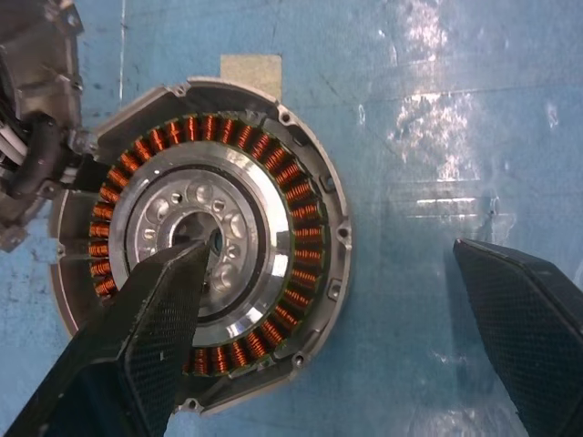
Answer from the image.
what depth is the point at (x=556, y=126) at 11.0 centimetres
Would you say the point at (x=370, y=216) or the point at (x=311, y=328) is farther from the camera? The point at (x=370, y=216)
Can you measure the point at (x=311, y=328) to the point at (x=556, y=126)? 9.8 centimetres
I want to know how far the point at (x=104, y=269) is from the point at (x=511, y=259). 11.5 centimetres
